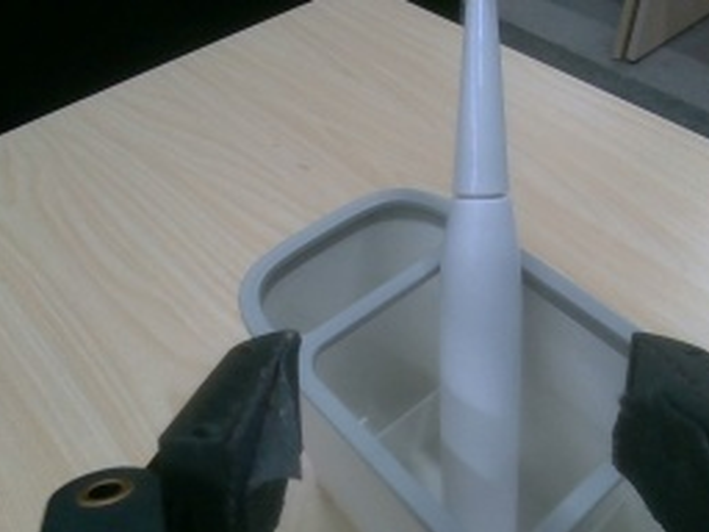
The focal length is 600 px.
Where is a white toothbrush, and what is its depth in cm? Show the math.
Pixel: (477, 317)
Endpoints: (444, 274), (519, 274)
Span in the image = 519 - 444 = 75 px
True span: about 2.1 cm
Distance from the camera = focal length * true span / span in the image = 600 * 2.1 / 75 = 16.8 cm
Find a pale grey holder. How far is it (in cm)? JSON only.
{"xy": [278, 278], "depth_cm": 18.2}
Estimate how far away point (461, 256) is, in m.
0.165
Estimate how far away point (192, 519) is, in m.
0.068
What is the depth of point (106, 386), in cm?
29.4
